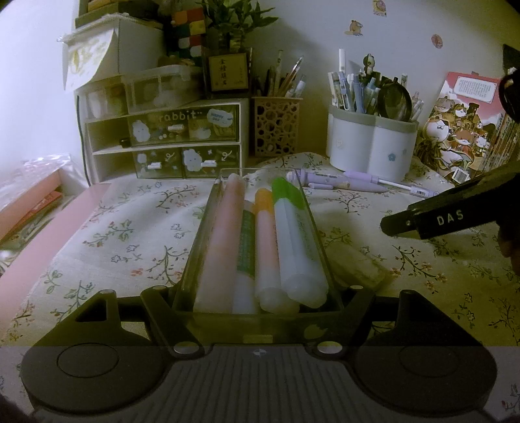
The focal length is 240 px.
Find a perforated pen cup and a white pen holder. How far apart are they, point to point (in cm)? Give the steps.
Perforated pen cup: at (277, 115), depth ≈ 35.1 cm
White pen holder: at (372, 144), depth ≈ 29.5 cm
Offset across the image ≈ 14.1 cm
Depth offset = 35.1 − 29.5 = 5.6 cm
Distance = √(offset across the image² + depth offset²) = √(14.1² + 5.6²) = 15.2 cm
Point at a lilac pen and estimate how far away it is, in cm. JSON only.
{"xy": [418, 191], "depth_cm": 27.9}
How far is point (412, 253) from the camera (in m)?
0.186
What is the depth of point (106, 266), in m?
0.170
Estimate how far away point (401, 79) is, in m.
0.262
